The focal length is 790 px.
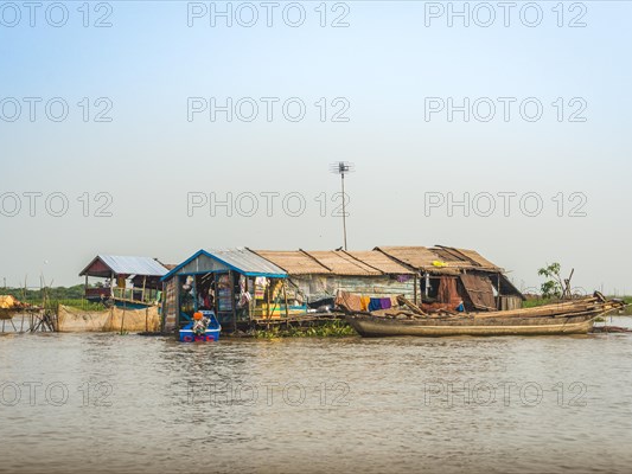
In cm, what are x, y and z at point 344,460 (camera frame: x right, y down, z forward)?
(29, 225, 793)

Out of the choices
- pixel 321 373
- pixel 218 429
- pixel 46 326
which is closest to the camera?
pixel 218 429

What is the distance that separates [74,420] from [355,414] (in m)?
3.66

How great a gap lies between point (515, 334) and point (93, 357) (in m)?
12.8

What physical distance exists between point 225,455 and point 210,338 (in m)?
15.0

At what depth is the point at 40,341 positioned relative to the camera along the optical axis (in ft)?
79.7

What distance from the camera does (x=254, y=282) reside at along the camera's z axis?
25.0 meters

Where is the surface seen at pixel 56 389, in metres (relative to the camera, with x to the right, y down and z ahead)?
(-4.30, 2.53, 12.98)

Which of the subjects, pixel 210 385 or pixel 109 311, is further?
pixel 109 311

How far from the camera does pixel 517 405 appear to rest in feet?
36.6

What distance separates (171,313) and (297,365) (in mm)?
11530

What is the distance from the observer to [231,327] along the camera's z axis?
2462cm

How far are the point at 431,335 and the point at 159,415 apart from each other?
1425cm

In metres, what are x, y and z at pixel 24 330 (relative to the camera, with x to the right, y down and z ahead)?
(-12.06, 3.85, 32.38)

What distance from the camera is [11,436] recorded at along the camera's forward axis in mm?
9078

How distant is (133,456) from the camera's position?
810cm

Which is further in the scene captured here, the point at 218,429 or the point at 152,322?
the point at 152,322

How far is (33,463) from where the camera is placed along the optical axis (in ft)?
25.5

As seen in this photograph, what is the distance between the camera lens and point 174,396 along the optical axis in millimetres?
12061

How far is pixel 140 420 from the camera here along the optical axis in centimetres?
1010

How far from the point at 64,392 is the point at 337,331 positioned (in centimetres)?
1275

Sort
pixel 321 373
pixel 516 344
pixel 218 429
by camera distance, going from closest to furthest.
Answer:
pixel 218 429
pixel 321 373
pixel 516 344

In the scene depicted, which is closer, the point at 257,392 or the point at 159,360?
the point at 257,392
